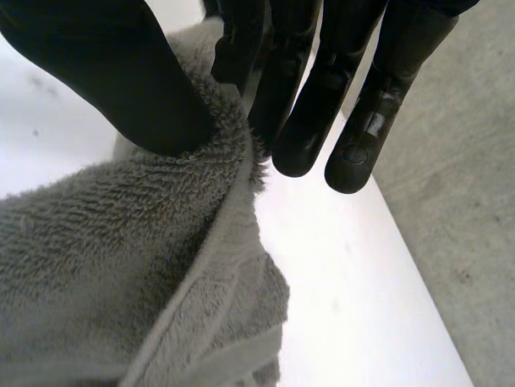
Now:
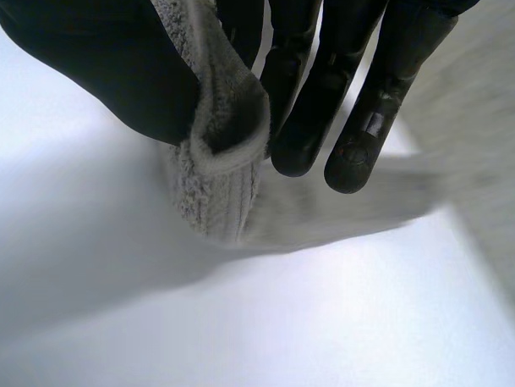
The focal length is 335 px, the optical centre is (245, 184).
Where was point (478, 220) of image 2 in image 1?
[460, 314]
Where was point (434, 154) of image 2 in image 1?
[424, 247]
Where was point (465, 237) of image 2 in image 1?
[449, 328]
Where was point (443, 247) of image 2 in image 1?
[424, 336]
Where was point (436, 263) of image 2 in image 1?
[415, 350]
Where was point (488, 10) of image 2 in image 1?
[472, 132]
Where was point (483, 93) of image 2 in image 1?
[467, 200]
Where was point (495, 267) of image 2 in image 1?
[476, 361]
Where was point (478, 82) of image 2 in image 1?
[463, 190]
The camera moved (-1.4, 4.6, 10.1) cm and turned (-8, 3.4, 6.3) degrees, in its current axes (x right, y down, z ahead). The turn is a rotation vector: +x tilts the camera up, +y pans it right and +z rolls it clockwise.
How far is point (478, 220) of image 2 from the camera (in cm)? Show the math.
In image 1: (460, 314)
Lens distortion: small
Corrected for the turn = (460, 314) rotated by (8, -3.4, -6.3) degrees = (435, 238)
Shift in x = 435 - 478 = -43 px
Pixels from centre = 435 - 245 = 190 px
Depth = (focal length * move right - pixels from centre * move ahead) / shift = (335 * (-1.4) - 190 * 10.1) / (-43) = (-469 - 1919) / (-43) = -2388 / (-43) = 55.5 cm
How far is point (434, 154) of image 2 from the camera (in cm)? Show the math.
In image 1: (424, 247)
Lens distortion: small
Corrected for the turn = (424, 247) rotated by (8, -3.4, -6.3) degrees = (400, 180)
Shift in x = 400 - 434 = -34 px
Pixels from centre = 400 - 245 = 155 px
Depth = (focal length * move right - pixels from centre * move ahead) / shift = (335 * (-1.4) - 155 * 10.1) / (-34) = (-469 - 1565.5) / (-34) = -2034.5 / (-34) = 59.8 cm
